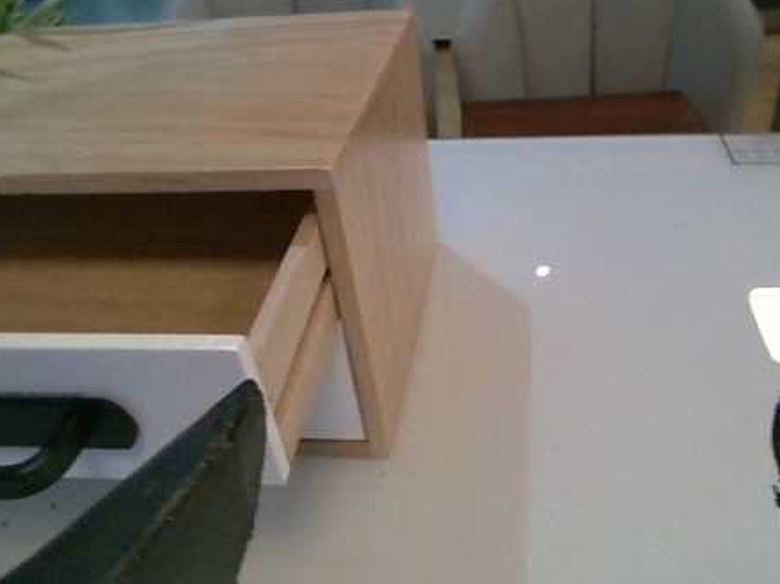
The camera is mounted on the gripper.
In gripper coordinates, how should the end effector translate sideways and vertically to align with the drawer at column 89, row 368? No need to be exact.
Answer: 149 mm to the left, 102 mm down
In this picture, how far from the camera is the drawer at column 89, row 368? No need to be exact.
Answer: 266 mm
